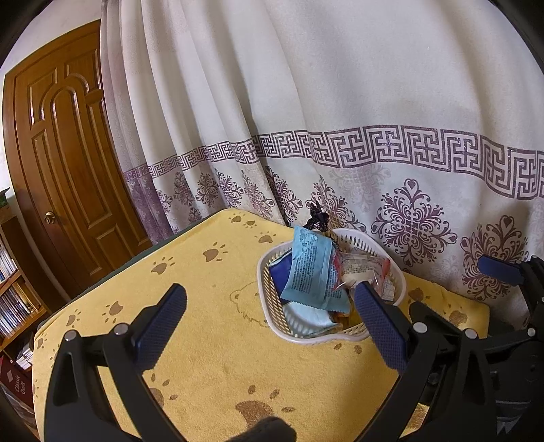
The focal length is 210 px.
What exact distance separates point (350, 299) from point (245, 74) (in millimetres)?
425

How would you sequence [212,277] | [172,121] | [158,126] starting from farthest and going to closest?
1. [158,126]
2. [172,121]
3. [212,277]

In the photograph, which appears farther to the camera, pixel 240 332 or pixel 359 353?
pixel 240 332

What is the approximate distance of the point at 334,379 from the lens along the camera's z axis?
0.607ft

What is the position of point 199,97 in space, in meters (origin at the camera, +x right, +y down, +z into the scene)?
(-0.188, -0.336, 0.457)

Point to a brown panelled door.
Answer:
[68, 153]

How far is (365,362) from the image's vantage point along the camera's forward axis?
191 millimetres

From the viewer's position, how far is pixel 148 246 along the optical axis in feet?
3.887

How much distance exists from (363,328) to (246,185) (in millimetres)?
425

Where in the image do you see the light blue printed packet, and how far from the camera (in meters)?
(307, 269), 0.215 meters

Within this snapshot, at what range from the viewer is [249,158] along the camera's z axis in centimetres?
40.4

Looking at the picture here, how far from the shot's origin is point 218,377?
210mm

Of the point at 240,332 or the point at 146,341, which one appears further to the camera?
the point at 240,332

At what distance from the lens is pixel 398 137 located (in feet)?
0.687

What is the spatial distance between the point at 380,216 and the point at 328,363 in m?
0.218

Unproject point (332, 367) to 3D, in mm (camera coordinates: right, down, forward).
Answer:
(74, 170, 200)

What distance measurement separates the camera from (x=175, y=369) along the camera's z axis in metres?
0.220

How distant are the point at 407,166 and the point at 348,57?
15.5cm

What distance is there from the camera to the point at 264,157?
0.425 metres
